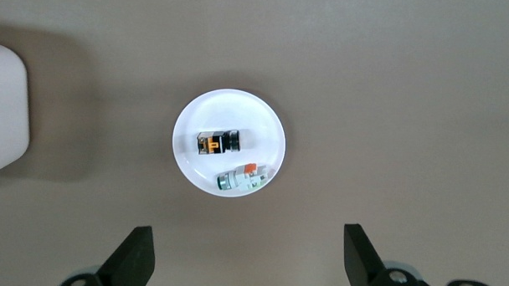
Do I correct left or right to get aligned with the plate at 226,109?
left
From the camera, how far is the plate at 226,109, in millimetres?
531
